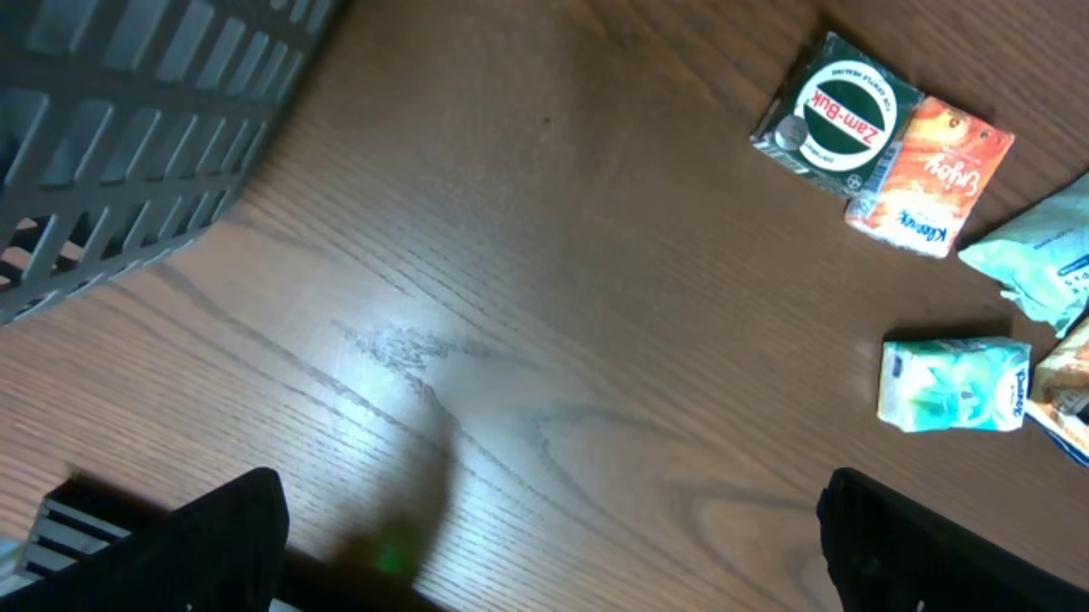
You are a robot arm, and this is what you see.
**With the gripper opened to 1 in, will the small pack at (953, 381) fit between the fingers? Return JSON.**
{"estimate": false}

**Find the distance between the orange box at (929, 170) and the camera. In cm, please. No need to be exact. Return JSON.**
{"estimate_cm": 29}

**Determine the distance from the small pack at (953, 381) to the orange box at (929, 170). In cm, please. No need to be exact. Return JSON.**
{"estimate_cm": 12}

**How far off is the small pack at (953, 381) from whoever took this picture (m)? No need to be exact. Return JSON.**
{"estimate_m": 0.32}

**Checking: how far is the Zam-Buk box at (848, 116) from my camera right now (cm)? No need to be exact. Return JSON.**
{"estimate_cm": 29}

